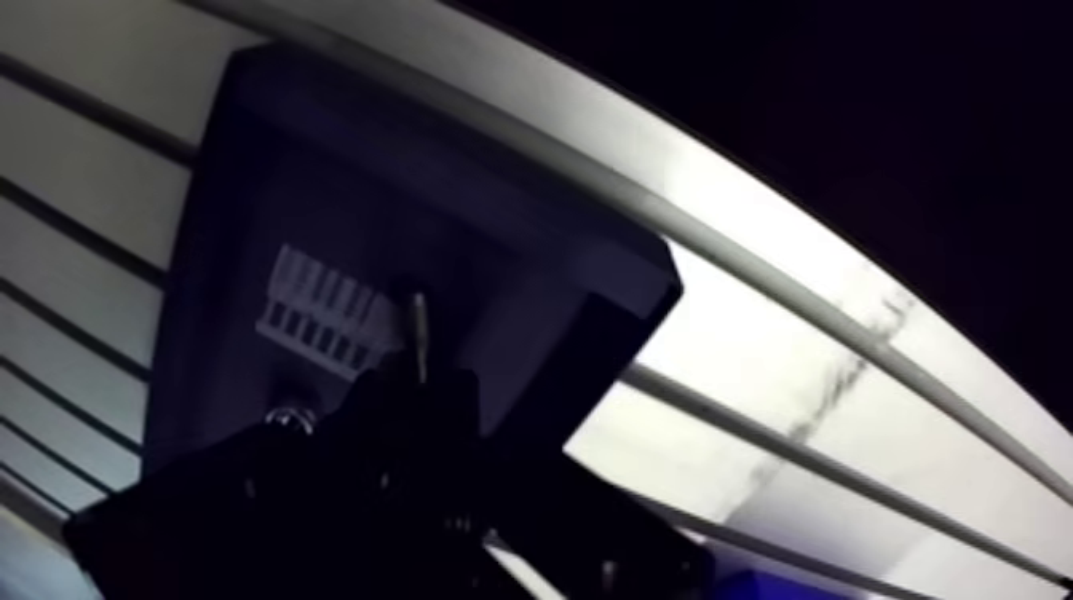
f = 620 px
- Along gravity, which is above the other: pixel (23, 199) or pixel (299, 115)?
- pixel (299, 115)
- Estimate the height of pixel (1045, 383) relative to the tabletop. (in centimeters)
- approx. 0.0 centimeters
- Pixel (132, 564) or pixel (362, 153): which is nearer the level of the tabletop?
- pixel (362, 153)
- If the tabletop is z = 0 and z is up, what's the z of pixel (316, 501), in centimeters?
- approx. 9.2 centimeters
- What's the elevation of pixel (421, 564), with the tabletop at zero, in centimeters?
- approx. 10.5 centimeters
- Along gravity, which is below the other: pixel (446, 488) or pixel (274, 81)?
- pixel (274, 81)
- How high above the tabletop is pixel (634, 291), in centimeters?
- approx. 3.0 centimeters
